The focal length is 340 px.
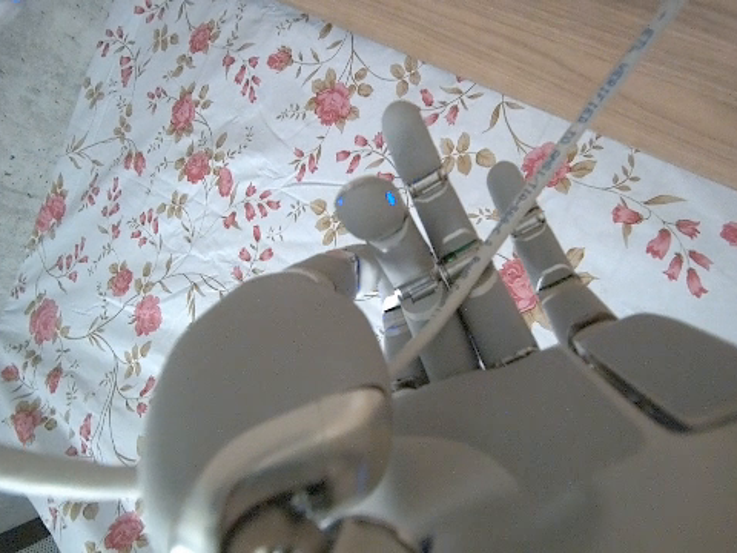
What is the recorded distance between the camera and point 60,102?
66.5 centimetres

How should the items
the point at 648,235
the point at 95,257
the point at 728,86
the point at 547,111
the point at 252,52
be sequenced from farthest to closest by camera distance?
the point at 95,257, the point at 252,52, the point at 547,111, the point at 648,235, the point at 728,86

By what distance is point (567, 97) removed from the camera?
32.3cm

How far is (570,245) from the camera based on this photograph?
1.112 ft

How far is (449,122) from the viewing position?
0.401 m

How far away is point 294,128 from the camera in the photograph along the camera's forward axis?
1.565 feet

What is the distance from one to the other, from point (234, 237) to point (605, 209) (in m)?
0.451

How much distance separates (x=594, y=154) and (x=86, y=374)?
72.9 cm

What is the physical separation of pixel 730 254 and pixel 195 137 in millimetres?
663

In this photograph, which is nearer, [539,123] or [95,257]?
[539,123]

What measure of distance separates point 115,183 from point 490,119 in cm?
58.3

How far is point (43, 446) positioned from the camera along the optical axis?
53.6 centimetres

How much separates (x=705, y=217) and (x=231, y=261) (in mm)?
537

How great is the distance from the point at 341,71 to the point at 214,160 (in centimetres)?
21.9

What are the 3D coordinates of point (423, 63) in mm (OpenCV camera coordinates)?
(68, -238, 421)

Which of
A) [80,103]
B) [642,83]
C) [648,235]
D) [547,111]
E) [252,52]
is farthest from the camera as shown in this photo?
[80,103]

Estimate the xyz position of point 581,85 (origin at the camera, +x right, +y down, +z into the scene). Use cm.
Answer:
(19.3, -15.8, 30.2)

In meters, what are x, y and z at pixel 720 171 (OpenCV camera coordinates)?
(0.311, -0.085, 0.285)

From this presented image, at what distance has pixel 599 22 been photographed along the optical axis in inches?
9.57

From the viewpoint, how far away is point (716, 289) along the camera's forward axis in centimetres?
29.7

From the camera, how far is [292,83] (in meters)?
0.489

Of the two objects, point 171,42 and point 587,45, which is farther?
point 171,42
